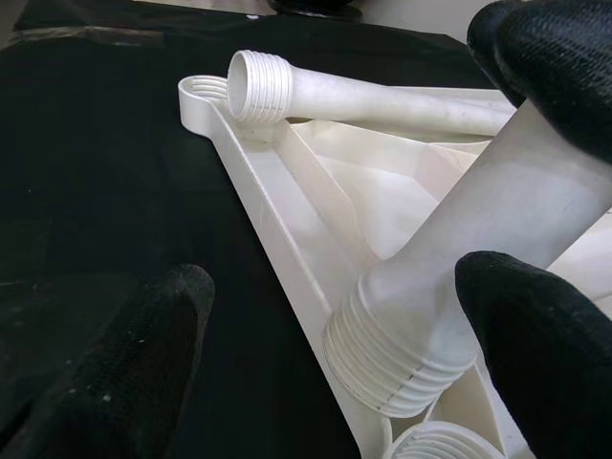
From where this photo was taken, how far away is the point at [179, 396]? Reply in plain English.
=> About 7.1 cm.
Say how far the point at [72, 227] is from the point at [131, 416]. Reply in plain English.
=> Looks like 20.5 cm.
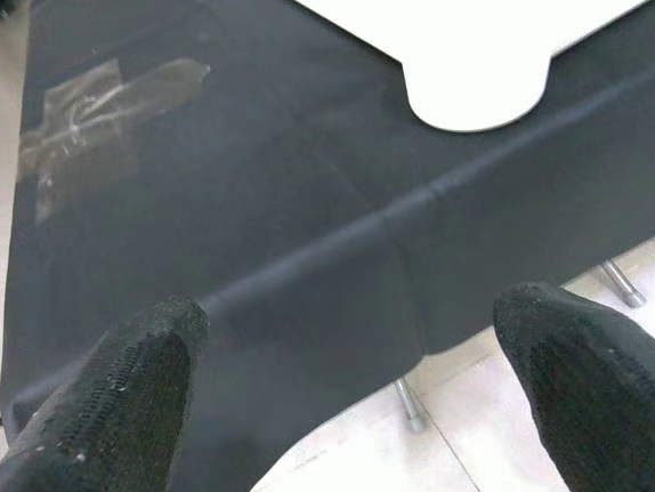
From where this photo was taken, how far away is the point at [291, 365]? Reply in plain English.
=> About 26.3 cm.
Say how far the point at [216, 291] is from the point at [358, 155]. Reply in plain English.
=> Looks like 11.2 cm.
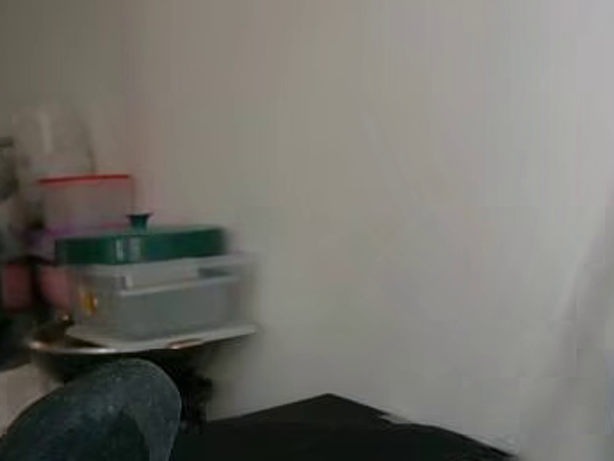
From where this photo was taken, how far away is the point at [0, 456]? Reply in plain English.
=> About 7.2 cm.
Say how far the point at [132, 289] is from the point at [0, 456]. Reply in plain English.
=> Looks like 107.2 cm.
